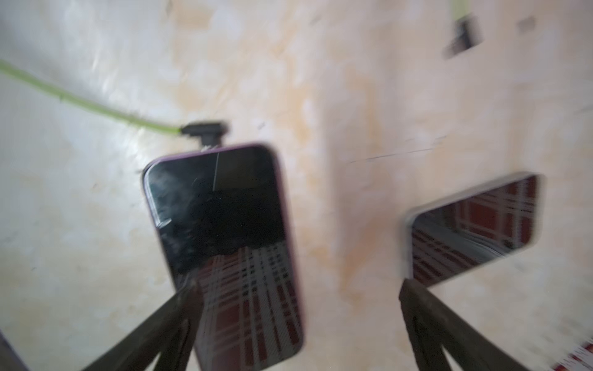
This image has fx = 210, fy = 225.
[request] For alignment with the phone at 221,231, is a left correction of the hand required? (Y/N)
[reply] Y
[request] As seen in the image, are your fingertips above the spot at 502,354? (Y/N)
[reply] Y.
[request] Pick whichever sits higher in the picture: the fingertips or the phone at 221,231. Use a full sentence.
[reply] The phone at 221,231 is higher in the picture.
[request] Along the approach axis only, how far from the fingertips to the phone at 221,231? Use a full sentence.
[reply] Along the gripper's pointing direction, the phone at 221,231 lies ahead of the fingertips by 1.6 in.
